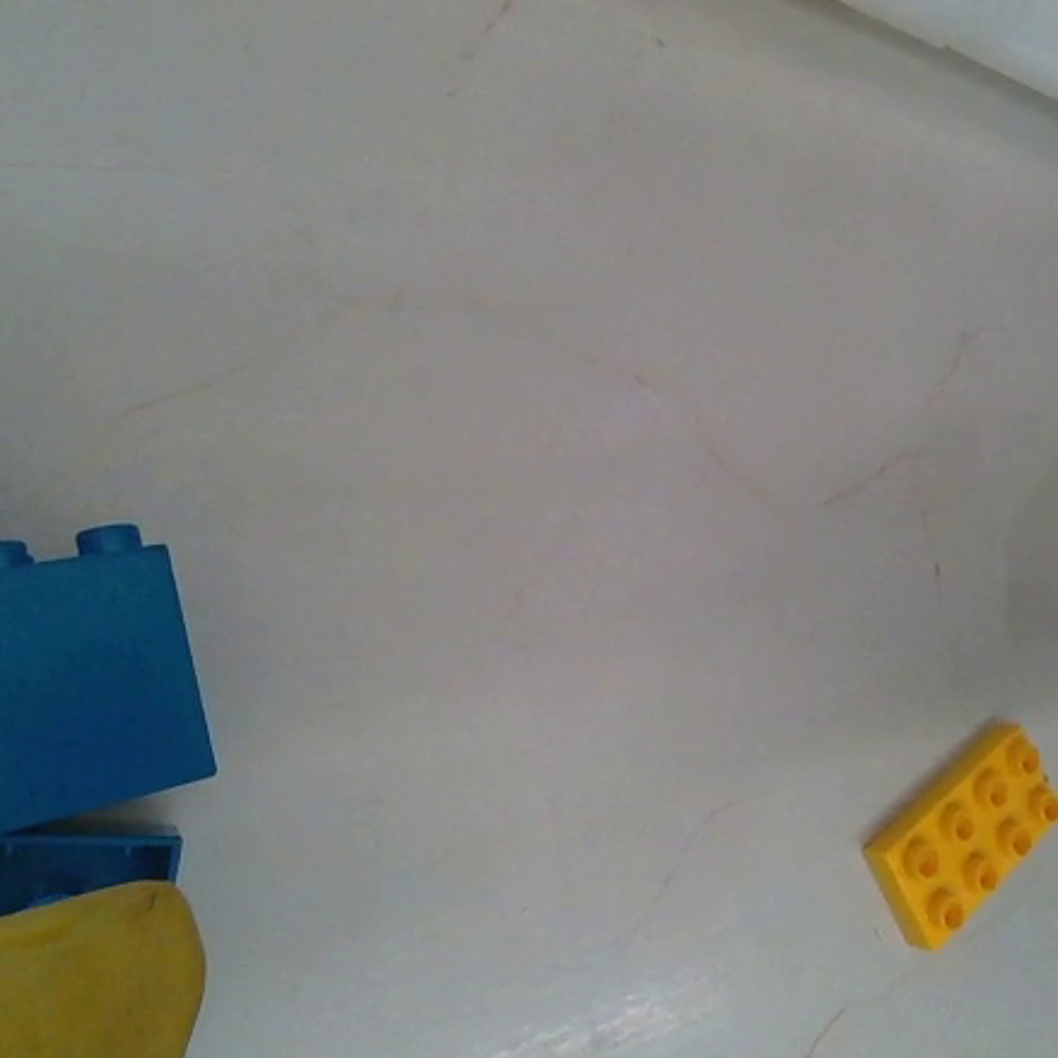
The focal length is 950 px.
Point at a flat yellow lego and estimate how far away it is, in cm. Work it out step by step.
Pixel: (967, 832)
Edges: (919, 789), (1006, 875)
Apparent size = √((1006 - 919)² + (875 - 789)²) = 122 px
Real size ≈ 3.4 cm
Depth = focal length × real size / apparent size = 950 × 3.4 / 122 = 26.5 cm
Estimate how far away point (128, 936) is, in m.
0.084
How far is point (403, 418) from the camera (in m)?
0.204
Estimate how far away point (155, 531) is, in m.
0.178
